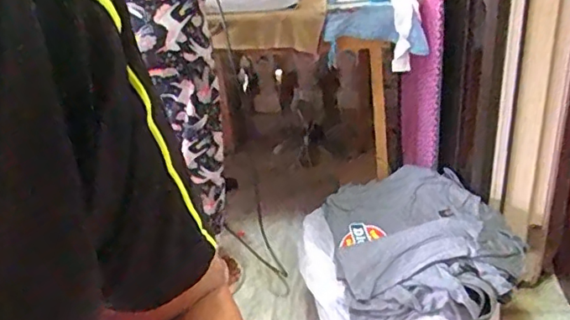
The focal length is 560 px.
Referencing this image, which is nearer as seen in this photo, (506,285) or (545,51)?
(506,285)

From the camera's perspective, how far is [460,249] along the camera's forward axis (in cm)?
119.1

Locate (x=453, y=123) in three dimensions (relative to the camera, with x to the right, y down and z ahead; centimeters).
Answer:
(45.4, -9.6, 151.0)

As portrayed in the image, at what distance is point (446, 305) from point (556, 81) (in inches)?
22.67

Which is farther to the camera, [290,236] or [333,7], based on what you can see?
[290,236]

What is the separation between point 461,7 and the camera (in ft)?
4.44

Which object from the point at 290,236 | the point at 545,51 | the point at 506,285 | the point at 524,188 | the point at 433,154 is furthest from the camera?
the point at 290,236

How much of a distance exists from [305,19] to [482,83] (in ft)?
1.56

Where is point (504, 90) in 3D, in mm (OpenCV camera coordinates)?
(510, -161, 1307)

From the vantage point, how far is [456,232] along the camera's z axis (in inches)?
48.72

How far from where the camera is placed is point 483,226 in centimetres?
126.5

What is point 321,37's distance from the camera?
1489 mm

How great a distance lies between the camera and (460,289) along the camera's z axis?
1146 mm

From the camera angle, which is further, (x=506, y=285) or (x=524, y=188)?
(x=524, y=188)

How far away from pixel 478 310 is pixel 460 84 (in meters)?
0.59

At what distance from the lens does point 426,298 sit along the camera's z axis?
1.17m

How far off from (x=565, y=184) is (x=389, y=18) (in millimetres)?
630

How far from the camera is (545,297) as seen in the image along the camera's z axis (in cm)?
156.6

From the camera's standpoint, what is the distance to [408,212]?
1.47 meters

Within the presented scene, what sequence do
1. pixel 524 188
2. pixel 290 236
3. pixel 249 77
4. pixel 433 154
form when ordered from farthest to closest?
pixel 249 77 > pixel 290 236 > pixel 433 154 > pixel 524 188

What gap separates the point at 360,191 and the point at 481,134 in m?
0.39

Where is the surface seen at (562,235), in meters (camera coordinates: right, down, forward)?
(0.773, 0.210, 1.546)

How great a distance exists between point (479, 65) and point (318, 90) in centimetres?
126.5
